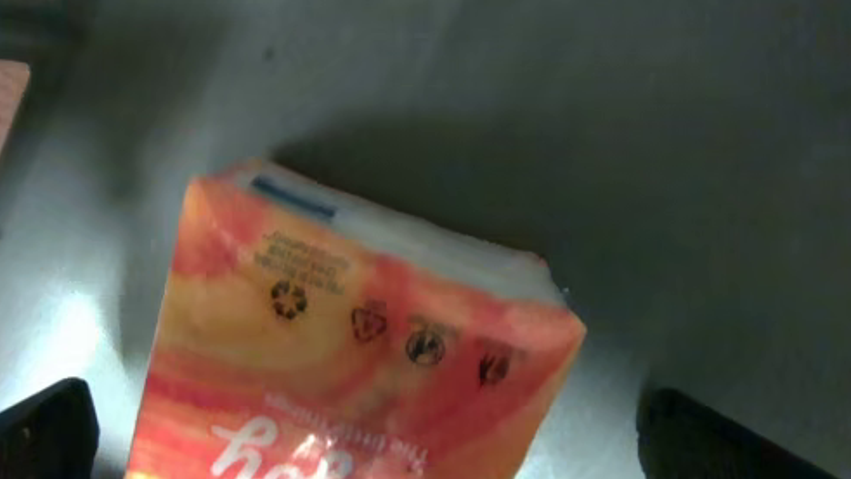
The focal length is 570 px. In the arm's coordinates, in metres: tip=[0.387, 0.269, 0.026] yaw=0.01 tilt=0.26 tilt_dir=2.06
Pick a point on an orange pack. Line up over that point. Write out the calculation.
Orange pack: at (370, 337)
Going straight down, the gripper lands at: (370, 418)
Error right in the picture ≈ 0.002 m
Error up in the picture ≈ 0.025 m
Picture right, in the arm's axes = (cos(yaw), sin(yaw)) = (cos(0.01), sin(0.01)) = (1.000, 0.010)
Picture up, in the arm's axes = (-sin(yaw), cos(yaw)) = (-0.010, 1.000)
Move = error right × picture right + error up × picture up = 0.002 × (1.000, 0.010) + 0.025 × (-0.010, 1.000) = (0.002, 0.025) m
New position = tip + move = (0.387, 0.269) + (0.002, 0.025) = (0.389, 0.294) m
Distance to move = √(0.002² + 0.025²) = 0.025 m
Already lined up (within 0.02 m)? 0.025 ≥ 0.02, so no
